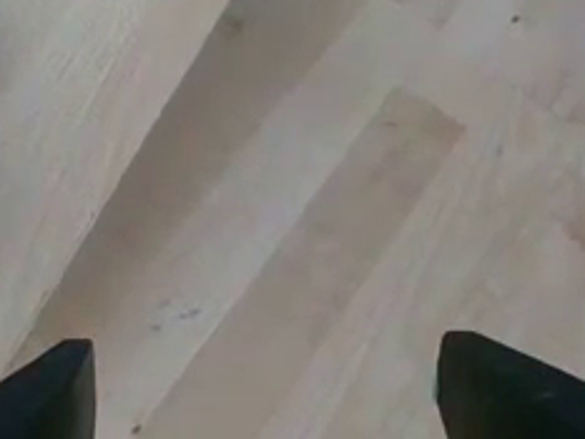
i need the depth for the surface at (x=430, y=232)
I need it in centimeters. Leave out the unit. 46.2
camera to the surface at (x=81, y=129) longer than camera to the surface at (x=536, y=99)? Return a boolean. false
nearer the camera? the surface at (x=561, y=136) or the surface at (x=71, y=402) surface at (x=71, y=402)
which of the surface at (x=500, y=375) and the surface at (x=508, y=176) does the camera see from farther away surface at (x=508, y=176)
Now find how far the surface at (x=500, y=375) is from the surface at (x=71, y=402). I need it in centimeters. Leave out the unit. 4.8
